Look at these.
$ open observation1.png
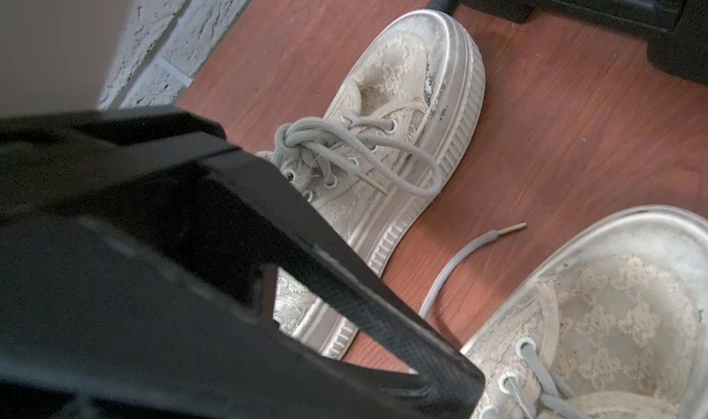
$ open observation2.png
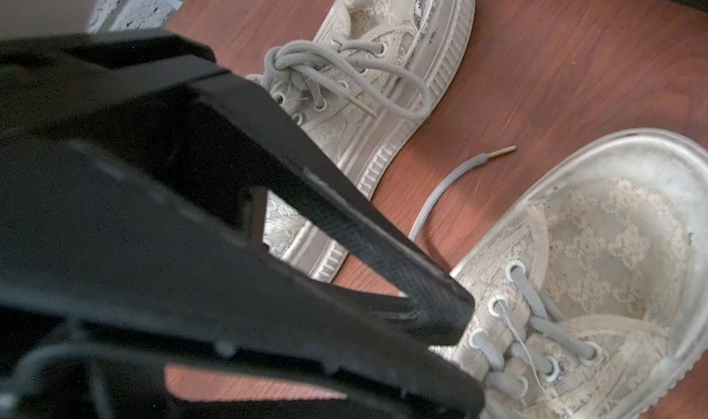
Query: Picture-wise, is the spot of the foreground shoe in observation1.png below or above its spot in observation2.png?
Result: Below.
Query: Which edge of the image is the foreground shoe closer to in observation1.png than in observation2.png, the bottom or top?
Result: Bottom.
